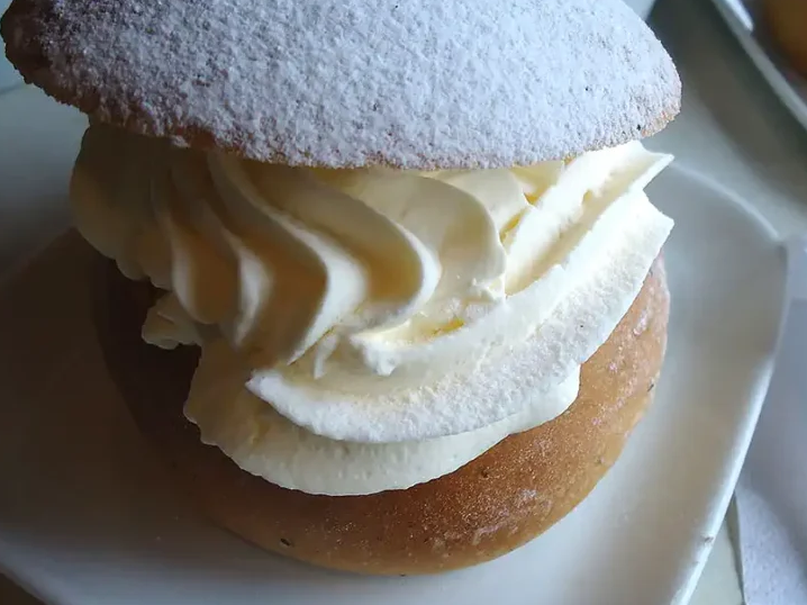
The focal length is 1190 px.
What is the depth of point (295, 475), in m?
0.169
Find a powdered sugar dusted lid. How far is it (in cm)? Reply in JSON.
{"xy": [337, 35], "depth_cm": 15.4}
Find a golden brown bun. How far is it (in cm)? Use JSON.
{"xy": [422, 508], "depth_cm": 17.6}
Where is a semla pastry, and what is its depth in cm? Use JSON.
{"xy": [361, 213], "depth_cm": 16.8}
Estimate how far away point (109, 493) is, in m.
0.191
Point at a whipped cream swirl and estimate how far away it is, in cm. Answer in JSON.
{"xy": [369, 298], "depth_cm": 17.1}
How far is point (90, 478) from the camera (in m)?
0.192
